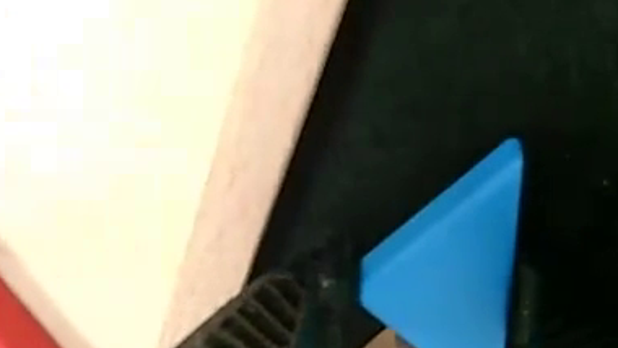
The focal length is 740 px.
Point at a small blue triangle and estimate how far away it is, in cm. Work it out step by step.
Pixel: (456, 274)
Endpoints: (362, 260), (512, 274)
Size in pixels = sqrt((512 - 362)^2 + (274 - 260)^2) = 151 px
Actual size: about 2.4 cm
Distance from the camera = focal length * actual size / size in pixels = 740 * 2.4 / 151 = 11.8 cm
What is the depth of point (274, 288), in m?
0.113
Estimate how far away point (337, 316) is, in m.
0.120
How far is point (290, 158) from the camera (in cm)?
11.1
